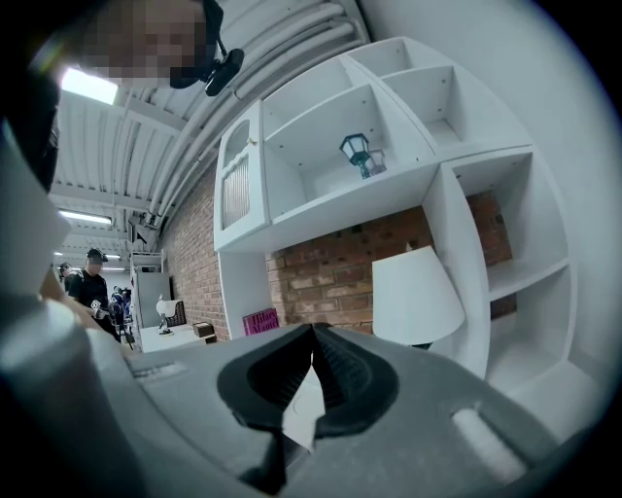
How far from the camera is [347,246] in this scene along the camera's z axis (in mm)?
597

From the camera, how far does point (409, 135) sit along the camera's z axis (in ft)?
0.84

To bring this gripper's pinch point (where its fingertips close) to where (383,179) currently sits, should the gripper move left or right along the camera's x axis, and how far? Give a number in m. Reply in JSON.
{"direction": "right", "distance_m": 0.145}

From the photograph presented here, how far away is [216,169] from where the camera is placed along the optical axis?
50.69 inches

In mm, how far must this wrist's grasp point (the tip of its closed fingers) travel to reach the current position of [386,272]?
240

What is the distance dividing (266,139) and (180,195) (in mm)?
2291

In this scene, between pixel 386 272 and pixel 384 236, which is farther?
pixel 384 236

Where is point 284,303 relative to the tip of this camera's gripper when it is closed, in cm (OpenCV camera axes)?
(-13.7, 23.7, 62.2)

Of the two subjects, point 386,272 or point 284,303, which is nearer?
point 386,272

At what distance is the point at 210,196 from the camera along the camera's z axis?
1260 millimetres

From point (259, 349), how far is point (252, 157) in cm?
54.6

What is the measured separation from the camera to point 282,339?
0.08 metres

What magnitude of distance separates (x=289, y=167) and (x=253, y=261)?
440 mm

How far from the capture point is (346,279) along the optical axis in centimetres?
58.9

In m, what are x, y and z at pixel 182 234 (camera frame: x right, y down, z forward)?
(-1.787, -0.183, 1.633)

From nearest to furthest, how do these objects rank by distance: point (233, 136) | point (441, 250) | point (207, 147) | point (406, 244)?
1. point (441, 250)
2. point (406, 244)
3. point (233, 136)
4. point (207, 147)

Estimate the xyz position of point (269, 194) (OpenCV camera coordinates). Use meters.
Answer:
(-0.125, -0.160, 0.409)

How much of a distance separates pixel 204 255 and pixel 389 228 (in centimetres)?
148.5

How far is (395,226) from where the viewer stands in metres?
0.51

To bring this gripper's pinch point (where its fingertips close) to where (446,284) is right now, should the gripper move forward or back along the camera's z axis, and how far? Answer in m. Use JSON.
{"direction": "forward", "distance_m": 0.113}

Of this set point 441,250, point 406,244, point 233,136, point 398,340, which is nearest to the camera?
point 398,340

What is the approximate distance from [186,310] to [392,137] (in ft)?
8.07

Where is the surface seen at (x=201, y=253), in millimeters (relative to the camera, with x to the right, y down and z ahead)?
(-1082, 51, 1244)

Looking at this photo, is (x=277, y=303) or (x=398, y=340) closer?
(x=398, y=340)

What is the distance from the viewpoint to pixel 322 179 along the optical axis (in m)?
0.60

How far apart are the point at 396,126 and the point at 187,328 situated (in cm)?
230.2

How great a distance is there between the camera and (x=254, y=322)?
0.53 metres
